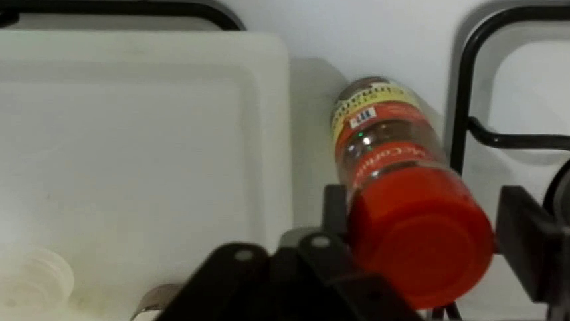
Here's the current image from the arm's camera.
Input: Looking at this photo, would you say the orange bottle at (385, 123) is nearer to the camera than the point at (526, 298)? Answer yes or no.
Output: Yes.
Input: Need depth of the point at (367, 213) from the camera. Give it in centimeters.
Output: It's roughly 14.7 centimeters from the lens.
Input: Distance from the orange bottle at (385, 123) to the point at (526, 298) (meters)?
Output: I'd say 0.182 meters.
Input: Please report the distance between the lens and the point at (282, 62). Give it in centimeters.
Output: The depth is 20.5 centimeters.
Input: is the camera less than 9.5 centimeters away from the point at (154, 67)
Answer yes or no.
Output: No.
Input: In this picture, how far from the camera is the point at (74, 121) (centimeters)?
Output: Roughly 22.4 centimeters.
